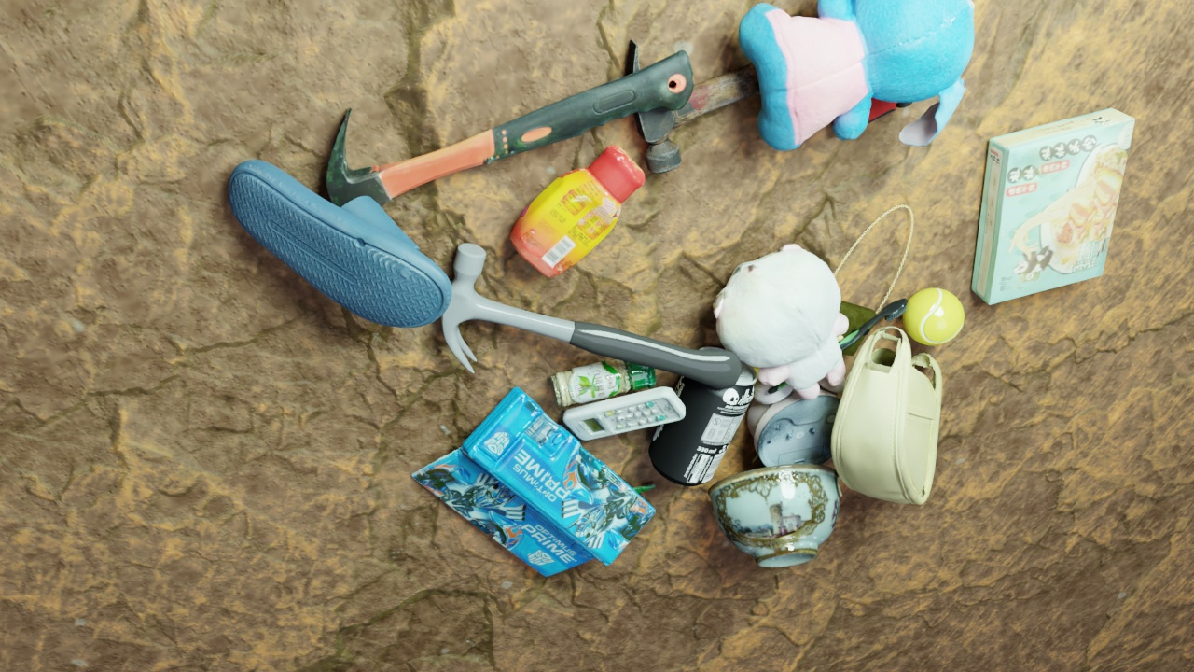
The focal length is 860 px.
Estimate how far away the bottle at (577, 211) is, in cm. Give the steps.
Edges: (524, 259), (631, 159)
Actual size ≈ 13.7 cm
Apparent size = √((631 - 524)² + (259 - 159)²) = 146 px
Depth = focal length × actual size / apparent size = 860 × 13.7 / 146 = 80.7 cm
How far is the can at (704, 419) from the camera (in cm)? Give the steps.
Edges: (742, 365), (684, 486)
Actual size ≈ 15.0 cm
Apparent size = √((742 - 684)² + (486 - 365)²) = 134 px
Depth = focal length × actual size / apparent size = 860 × 15.0 / 134 = 96.3 cm
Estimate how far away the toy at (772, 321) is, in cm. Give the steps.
Edges: (801, 246), (801, 397)
Actual size ≈ 15.9 cm
Apparent size = 397 - 246 = 151 px
Depth = focal length × actual size / apparent size = 860 × 15.9 / 151 = 90.6 cm
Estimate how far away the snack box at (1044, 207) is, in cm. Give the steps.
Edges: (1131, 117), (981, 298)
Actual size ≈ 25.8 cm
Apparent size = √((1131 - 981)² + (298 - 117)²) = 235 px
Depth = focal length × actual size / apparent size = 860 × 25.8 / 235 = 94.4 cm
